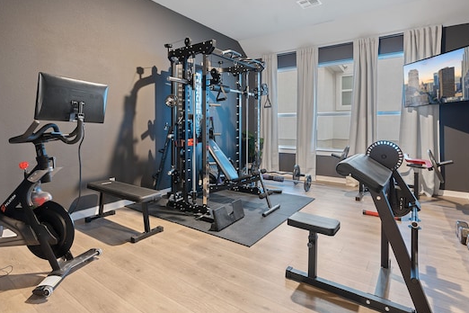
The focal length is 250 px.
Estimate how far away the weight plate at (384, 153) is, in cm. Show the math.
Endpoints: (370, 144), (402, 162)
Actual size ≈ 26.7 cm
Apparent size = √((402 - 370)² + (162 - 144)²) = 37 px
Distance = focal length × actual size / apparent size = 250 × 26.7 / 37 = 180.4 cm
